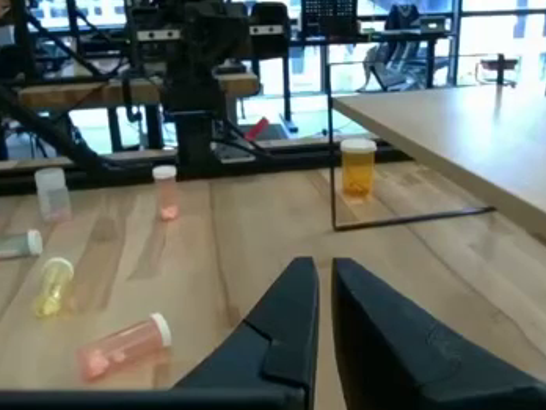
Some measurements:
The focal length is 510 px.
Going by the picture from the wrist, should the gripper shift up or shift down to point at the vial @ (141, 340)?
Down
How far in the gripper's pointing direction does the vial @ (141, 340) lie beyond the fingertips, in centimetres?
21.0 centimeters
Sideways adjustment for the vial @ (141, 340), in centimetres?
Left 11.4 centimeters
